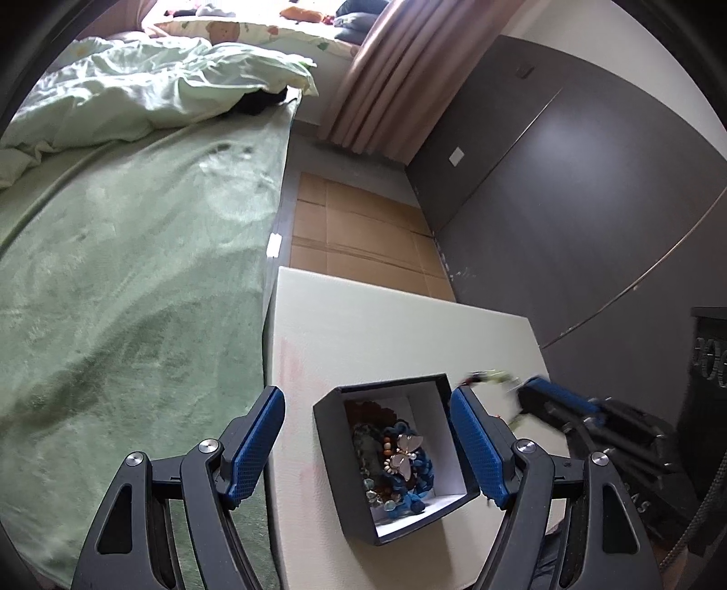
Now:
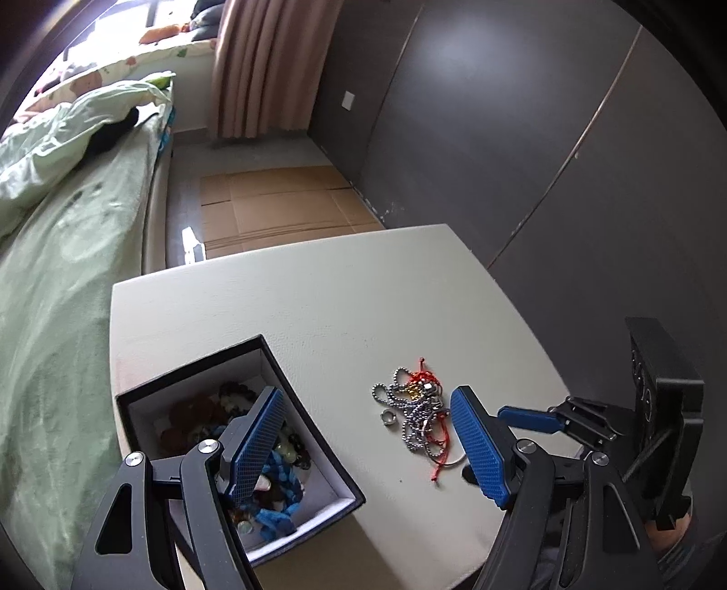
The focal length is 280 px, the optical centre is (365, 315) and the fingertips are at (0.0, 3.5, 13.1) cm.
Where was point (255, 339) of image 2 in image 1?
[438, 376]
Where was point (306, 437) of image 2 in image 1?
[442, 448]
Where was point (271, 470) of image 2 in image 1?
[422, 464]
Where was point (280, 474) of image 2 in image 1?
[425, 468]
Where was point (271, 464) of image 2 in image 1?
[423, 460]
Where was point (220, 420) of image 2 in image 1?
[386, 423]
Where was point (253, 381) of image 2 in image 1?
[392, 400]
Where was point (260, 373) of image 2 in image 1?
[407, 396]
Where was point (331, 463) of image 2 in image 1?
[461, 469]
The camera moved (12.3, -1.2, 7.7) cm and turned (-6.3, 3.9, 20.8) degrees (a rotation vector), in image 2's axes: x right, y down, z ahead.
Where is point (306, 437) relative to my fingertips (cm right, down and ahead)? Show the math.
In image 1: (442, 448)
Lens distortion: too large to triangulate
Depth ≈ 15.8 cm
Right of the camera ≈ -3.6 cm
Down from the camera ≈ 7.5 cm
Offset = (right, down, depth) − fingertips = (-3.6, 7.5, 15.8) − (0.0, 3.5, 13.1) = (-3.6, 4.0, 2.7) cm
If I closed now, would that point be between the fingertips? no
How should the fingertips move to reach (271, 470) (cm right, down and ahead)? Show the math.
In image 1: (422, 464)
Lens distortion: too large to triangulate
Depth ≈ 13.9 cm
Right of the camera ≈ -5.4 cm
Down from the camera ≈ 9.1 cm
Offset = (right, down, depth) − fingertips = (-5.4, 9.1, 13.9) − (0.0, 3.5, 13.1) = (-5.4, 5.6, 0.8) cm
If I closed now, would that point be between the fingertips? no
